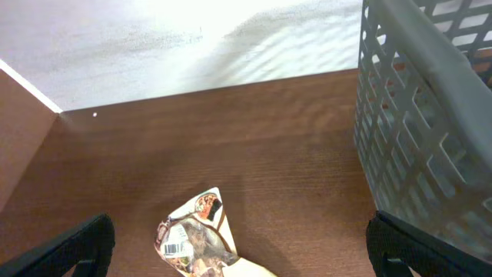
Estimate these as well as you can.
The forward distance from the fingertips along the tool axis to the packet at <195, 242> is 15.8 centimetres.
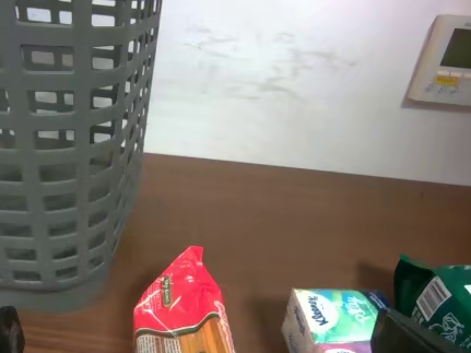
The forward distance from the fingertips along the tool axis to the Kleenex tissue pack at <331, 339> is 10.1 centimetres.
